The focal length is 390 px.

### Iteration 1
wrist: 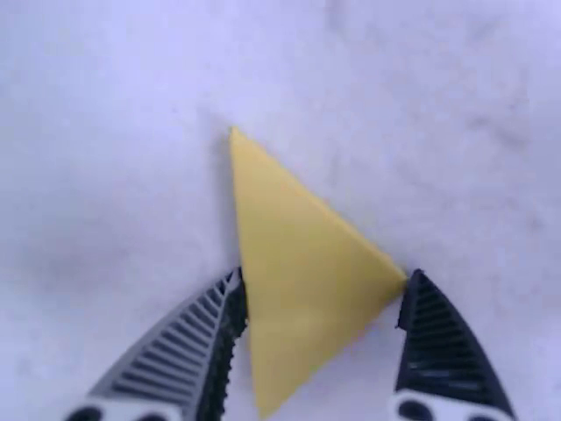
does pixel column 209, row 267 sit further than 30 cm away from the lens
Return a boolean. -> false
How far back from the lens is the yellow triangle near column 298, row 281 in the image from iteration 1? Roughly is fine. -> 12 cm
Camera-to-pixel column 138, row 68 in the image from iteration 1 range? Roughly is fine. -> 11 cm

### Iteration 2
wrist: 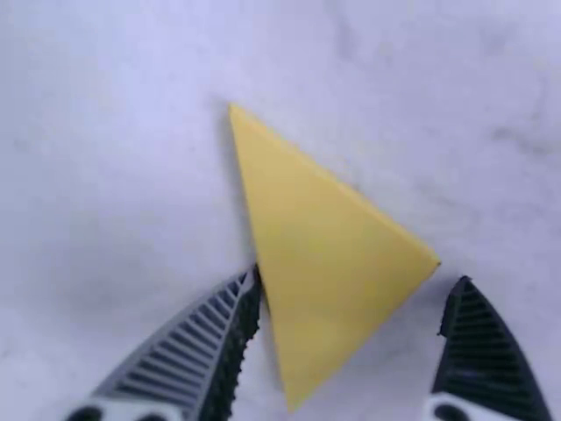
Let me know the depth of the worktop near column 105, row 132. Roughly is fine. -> 11 cm

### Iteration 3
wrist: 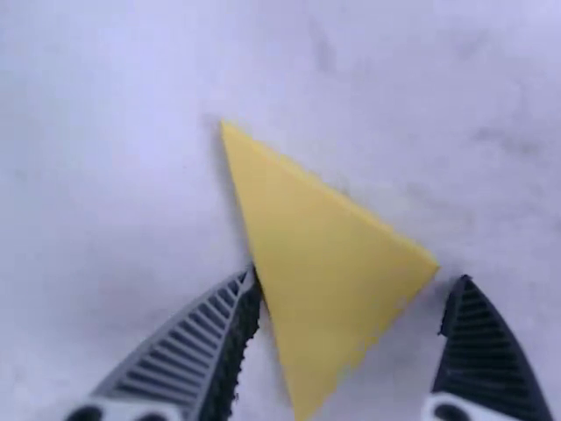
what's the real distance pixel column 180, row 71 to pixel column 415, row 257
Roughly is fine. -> 9 cm
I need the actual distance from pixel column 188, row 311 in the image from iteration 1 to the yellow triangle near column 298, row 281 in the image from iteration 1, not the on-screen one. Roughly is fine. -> 3 cm
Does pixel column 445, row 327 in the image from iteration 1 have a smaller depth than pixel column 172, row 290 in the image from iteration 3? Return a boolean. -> true
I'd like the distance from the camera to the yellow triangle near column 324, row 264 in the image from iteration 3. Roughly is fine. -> 12 cm
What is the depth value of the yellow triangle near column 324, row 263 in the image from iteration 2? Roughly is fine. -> 12 cm
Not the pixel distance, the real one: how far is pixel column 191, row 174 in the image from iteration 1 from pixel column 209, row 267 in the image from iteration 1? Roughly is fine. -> 3 cm
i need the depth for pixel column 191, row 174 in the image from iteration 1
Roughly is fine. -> 11 cm
